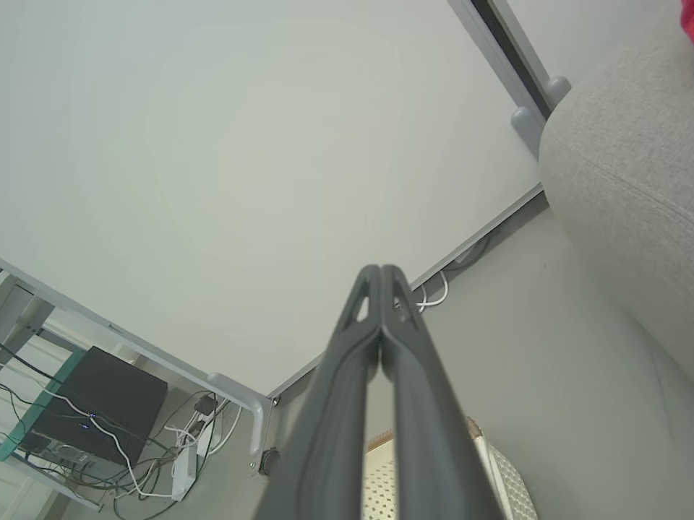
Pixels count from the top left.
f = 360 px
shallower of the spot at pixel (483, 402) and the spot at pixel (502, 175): The spot at pixel (483, 402).
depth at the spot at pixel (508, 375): 23in.
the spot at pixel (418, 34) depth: 22in.
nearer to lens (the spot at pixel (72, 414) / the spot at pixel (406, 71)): The spot at pixel (406, 71).
